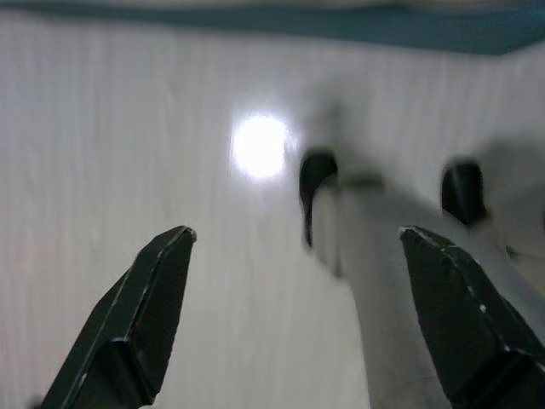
lens-to-pixel [259, 74] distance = 0.620 m.
sensor-to-pixel [109, 315] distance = 0.070 m.
range pixel [109, 315] to pixel [154, 390] = 0.022 m.
closer one (pixel [238, 221], pixel [507, 312]) = Pixel [507, 312].
